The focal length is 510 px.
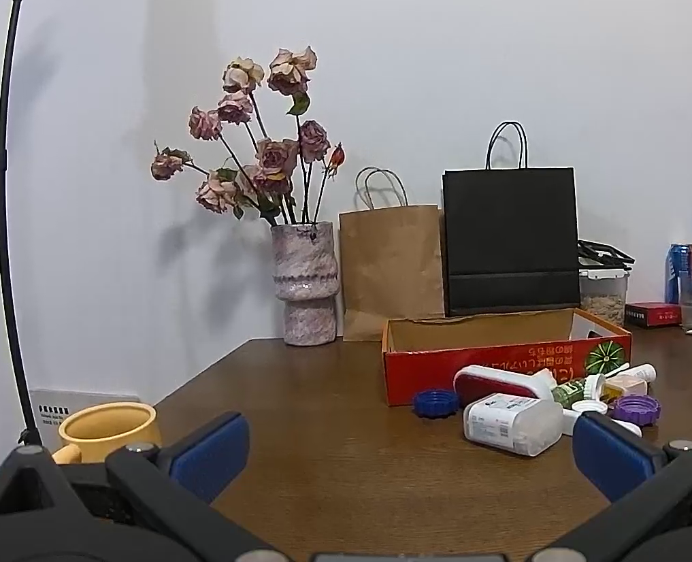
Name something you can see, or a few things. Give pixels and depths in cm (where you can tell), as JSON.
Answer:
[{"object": "bench", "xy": [314, 450], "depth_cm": 51.2}, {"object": "loose purple lid", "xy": [637, 409], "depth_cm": 46.5}, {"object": "red box", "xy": [484, 365]}]

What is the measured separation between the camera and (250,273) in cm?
112.5

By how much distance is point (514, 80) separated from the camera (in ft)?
3.205

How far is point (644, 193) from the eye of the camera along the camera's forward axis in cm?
95.1

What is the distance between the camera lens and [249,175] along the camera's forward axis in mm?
920

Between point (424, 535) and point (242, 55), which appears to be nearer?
point (424, 535)

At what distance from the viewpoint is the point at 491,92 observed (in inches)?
38.91

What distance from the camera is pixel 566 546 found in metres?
0.060

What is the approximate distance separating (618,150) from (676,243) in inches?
9.69

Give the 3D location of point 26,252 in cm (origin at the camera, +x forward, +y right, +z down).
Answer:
(123.6, -91.1, -8.2)

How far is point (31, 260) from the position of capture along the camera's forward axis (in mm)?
1235

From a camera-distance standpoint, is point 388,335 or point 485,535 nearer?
point 485,535

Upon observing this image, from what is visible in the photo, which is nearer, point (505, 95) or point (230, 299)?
point (505, 95)

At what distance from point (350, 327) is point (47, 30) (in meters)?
1.221

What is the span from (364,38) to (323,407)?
0.790 metres

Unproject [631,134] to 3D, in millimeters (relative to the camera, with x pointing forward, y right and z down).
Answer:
(942, 606, -324)

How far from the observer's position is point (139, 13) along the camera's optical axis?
1108 mm

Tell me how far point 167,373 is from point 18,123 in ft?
2.799
